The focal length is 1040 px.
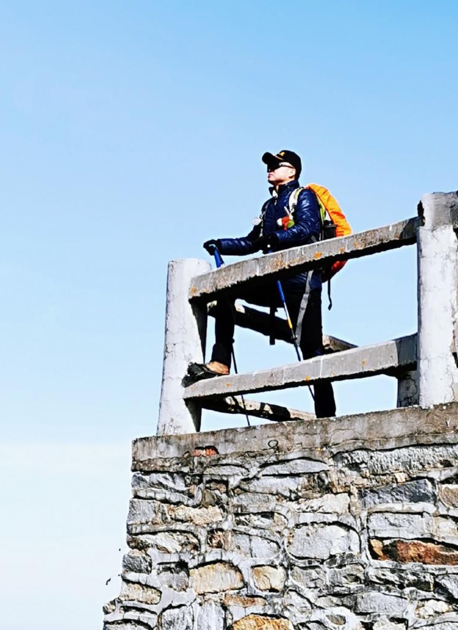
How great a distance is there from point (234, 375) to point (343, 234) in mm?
1008

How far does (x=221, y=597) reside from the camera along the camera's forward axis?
14.5ft

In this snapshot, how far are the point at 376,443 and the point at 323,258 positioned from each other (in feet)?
2.91

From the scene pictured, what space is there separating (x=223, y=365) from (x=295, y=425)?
2.54 ft

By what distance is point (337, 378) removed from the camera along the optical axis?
4.35m

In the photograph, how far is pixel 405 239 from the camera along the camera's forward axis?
420 centimetres

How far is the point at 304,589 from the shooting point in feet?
13.6

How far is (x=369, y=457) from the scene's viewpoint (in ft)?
13.4

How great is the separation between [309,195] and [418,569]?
2057mm

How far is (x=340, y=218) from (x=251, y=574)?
1.87m

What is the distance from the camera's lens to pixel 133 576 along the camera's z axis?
4808 millimetres

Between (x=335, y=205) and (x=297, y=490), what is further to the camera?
(x=335, y=205)

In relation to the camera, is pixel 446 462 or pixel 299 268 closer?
pixel 446 462

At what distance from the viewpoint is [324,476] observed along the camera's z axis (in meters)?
4.21

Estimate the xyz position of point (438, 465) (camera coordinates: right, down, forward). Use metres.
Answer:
(0.78, 0.56, 3.85)

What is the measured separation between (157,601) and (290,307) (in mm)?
1517

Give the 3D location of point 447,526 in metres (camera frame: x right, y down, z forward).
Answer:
(0.79, 0.76, 3.75)

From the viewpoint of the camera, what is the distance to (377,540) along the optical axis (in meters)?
3.95

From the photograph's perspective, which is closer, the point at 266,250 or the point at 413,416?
the point at 413,416

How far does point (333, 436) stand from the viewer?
424cm

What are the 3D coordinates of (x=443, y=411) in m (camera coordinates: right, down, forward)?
(0.80, 0.36, 3.87)
